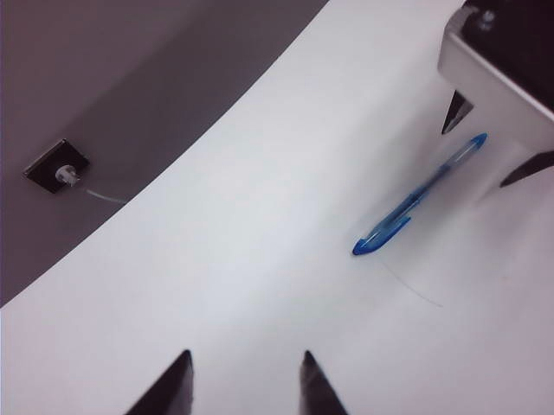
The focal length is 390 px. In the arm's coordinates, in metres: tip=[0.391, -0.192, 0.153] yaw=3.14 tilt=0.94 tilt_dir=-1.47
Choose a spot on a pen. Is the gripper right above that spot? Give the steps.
Pen: pixel (421, 194)
Where the gripper would land: (306, 380)
Offset right in the image ~ 0.094 m
Offset up in the image ~ 0.139 m
Image right, in the arm's axes = (cos(yaw), sin(yaw)) = (cos(3.14), sin(3.14)) = (-1.000, 0.002)
Image up, in the arm's axes = (-sin(yaw), cos(yaw)) = (-0.002, -1.000)
Move = offset right * image right + offset up * image up = 0.094 * (-1.000, 0.002) + 0.139 * (-0.002, -1.000) = (-0.094, -0.139) m
Goal = tip + move = (0.391, -0.192) + (-0.094, -0.139) = (0.297, -0.331) m
Distance to move = sqrt((-0.094)**2 + (-0.139)**2) = 0.168 m
Lined up (within 0.02 m)? 0.168 >= 0.02, so no
